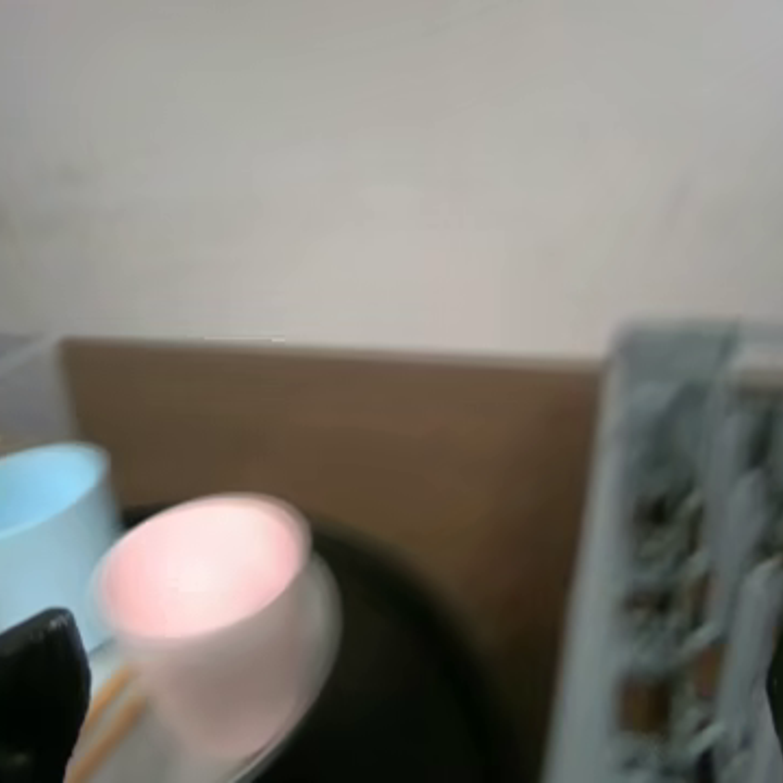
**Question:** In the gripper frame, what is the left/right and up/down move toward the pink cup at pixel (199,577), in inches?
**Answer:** Left 3.7 inches and down 4.9 inches.

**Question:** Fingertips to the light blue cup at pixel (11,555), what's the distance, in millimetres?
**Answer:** 259 millimetres.

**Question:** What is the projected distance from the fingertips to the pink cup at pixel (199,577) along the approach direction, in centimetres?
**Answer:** 16.7 centimetres.

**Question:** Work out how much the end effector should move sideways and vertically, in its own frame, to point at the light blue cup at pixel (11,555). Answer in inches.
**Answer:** Left 6.6 inches and down 4.4 inches.

